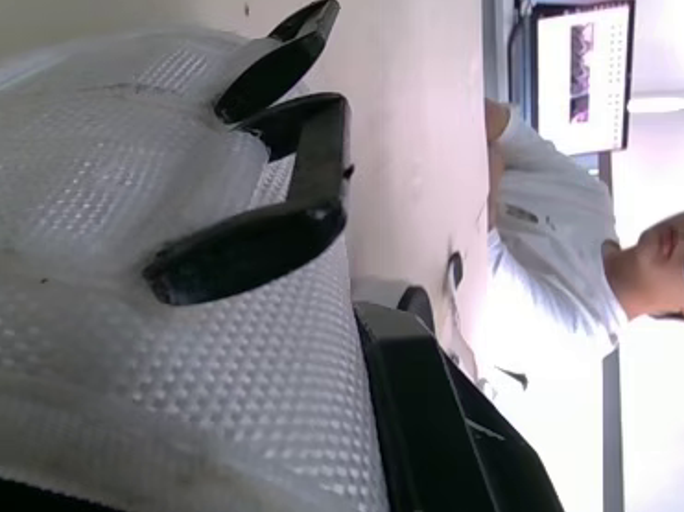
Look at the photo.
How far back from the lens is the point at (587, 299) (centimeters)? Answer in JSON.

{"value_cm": 108.8}

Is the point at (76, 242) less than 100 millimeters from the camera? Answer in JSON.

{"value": true}

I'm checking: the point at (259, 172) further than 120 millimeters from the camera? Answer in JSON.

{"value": false}

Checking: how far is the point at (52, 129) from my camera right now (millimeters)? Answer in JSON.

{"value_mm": 83}

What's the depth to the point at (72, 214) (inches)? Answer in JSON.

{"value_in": 2.6}

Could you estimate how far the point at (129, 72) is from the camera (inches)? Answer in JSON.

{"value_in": 4.2}

